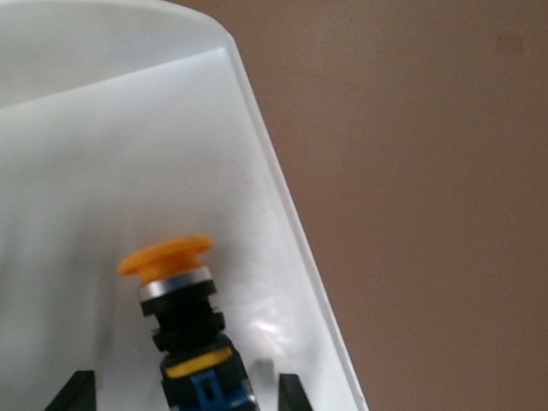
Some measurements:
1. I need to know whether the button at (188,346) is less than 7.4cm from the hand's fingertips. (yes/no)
yes
